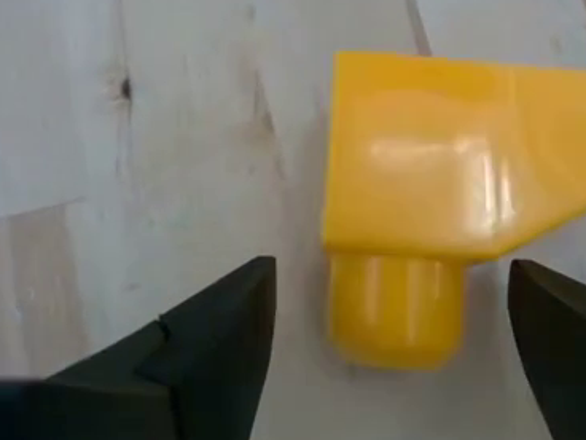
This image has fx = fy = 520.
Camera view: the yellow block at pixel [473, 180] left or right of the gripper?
Right, no doubt.
